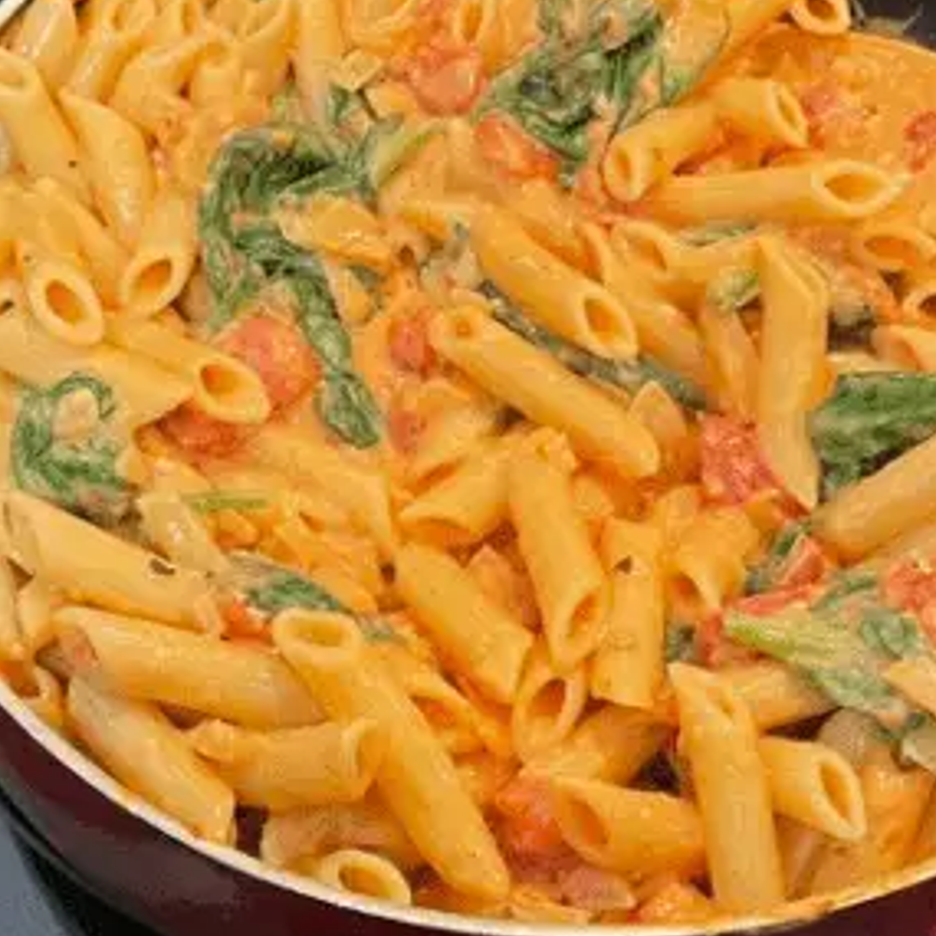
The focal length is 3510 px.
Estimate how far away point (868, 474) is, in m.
0.685
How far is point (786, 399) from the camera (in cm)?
68.3
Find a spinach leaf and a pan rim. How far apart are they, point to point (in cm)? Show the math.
Spinach leaf: pixel (287, 261), depth ≈ 71.5 cm
Pan rim: pixel (513, 927), depth ≈ 58.5 cm
Difference in the image plane ≈ 12.3 cm
Depth difference = 71.5 − 58.5 = 13.0 cm
Distance = √(difference in the image plane² + depth difference²) = √(12.3² + 13.0²) = 17.9 cm
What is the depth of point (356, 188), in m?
0.725
